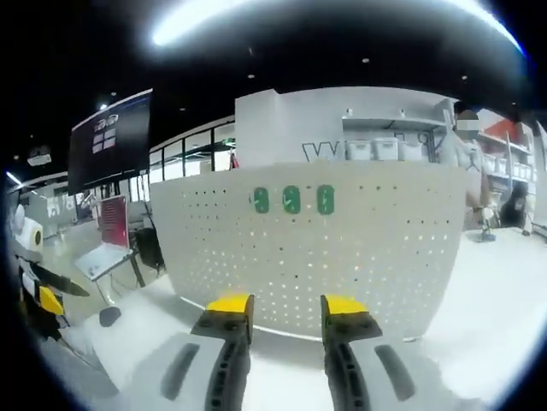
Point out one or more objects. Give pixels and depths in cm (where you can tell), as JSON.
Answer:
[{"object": "person", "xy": [466, 167]}, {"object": "bench", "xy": [479, 342]}, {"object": "mounting plate", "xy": [367, 249], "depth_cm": 25.6}, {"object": "dark monitor", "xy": [112, 141]}]

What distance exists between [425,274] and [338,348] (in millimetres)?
286

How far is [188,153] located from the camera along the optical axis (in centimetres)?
419.2

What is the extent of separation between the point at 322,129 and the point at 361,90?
95.3cm

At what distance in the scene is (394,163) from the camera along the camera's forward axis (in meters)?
0.220

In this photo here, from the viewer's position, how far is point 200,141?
13.116 ft

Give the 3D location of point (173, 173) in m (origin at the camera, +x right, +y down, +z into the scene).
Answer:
(-3.280, -1.098, 4.512)

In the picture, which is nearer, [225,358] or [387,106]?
[225,358]

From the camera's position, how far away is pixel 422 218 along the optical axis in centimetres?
21.8

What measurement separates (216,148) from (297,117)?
219.6 centimetres

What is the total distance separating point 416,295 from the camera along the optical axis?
23.9cm

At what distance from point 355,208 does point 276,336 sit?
0.336 m

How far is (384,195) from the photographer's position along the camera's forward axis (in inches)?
9.20

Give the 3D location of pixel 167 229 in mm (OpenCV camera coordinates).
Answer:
(-311, 51, 409)

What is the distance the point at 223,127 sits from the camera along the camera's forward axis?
371.1 cm

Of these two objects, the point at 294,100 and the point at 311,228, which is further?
the point at 294,100

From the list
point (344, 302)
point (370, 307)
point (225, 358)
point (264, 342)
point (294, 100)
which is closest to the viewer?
point (225, 358)

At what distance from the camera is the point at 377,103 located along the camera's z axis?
215.5cm
